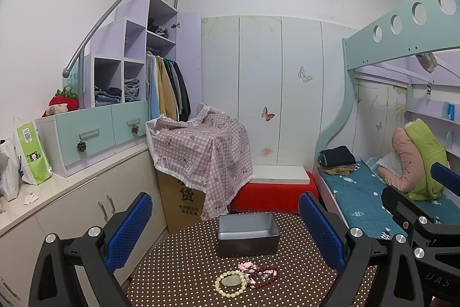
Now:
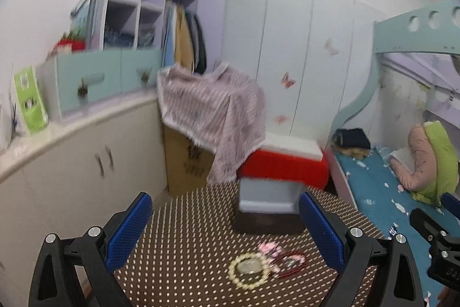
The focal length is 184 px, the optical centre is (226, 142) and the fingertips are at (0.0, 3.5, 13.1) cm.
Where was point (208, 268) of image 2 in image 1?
[199, 284]
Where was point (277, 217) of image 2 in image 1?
[255, 241]
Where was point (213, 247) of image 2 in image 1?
[201, 269]
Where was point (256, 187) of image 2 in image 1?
[233, 220]
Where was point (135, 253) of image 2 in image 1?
[133, 281]
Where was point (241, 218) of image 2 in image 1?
[223, 246]
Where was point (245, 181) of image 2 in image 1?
[222, 218]
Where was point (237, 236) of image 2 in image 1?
[220, 260]
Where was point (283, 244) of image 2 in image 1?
[259, 263]
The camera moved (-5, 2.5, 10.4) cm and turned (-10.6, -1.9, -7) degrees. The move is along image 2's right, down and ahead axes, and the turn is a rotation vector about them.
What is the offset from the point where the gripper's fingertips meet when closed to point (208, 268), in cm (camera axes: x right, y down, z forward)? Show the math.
Same point in image 1: (199, 284)
Lens distortion: too large to triangulate
Estimated depth ≈ 24.7 cm
Right of the camera ≈ -2.9 cm
Down from the camera ≈ 20.6 cm
Offset = (right, down, depth) - fingertips = (-2.9, 20.6, 24.7) - (0.0, 3.5, 13.1) = (-2.9, 17.1, 11.6) cm
Between the fingers? no
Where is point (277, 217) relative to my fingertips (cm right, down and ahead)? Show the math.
Same point in image 1: (255, 241)
Lens distortion: too large to triangulate
Estimated depth ≈ 29.5 cm
Right of the camera ≈ 9.0 cm
Down from the camera ≈ 13.2 cm
Offset = (right, down, depth) - fingertips = (9.0, 13.2, 29.5) - (0.0, 3.5, 13.1) = (9.0, 9.7, 16.4) cm
Between the fingers? no
